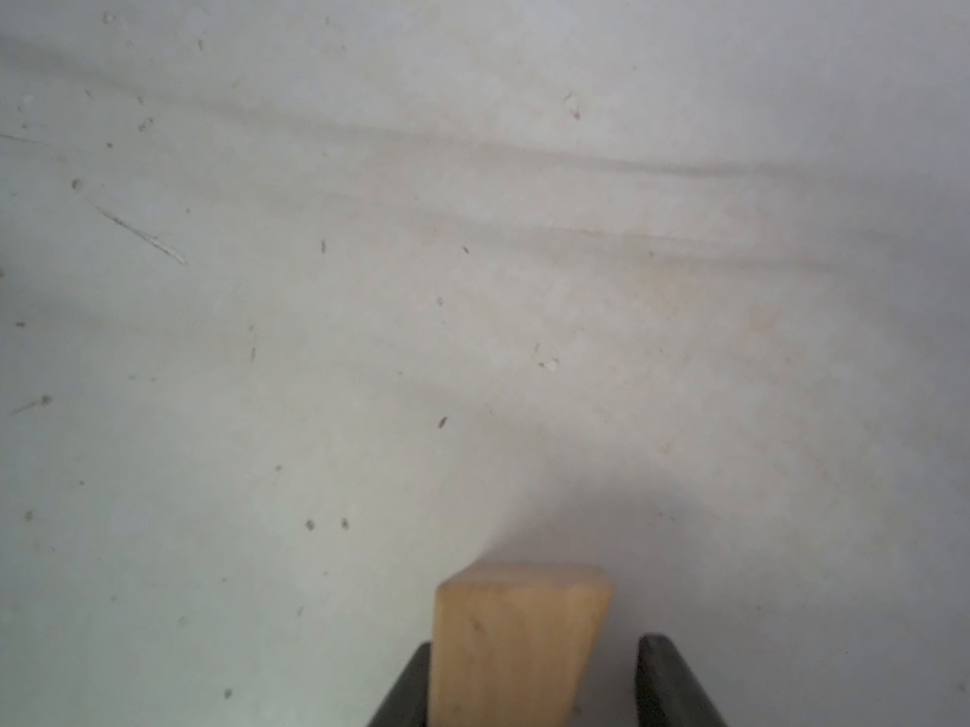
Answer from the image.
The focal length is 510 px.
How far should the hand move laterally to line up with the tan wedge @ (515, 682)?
left 0.4 centimetres
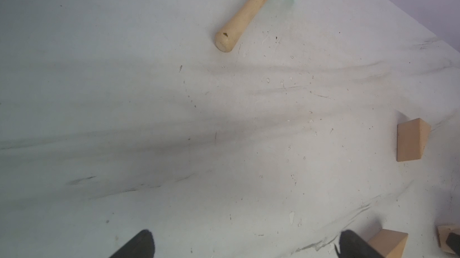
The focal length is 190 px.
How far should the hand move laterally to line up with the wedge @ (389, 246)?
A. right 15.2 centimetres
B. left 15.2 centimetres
A. right 15.2 centimetres
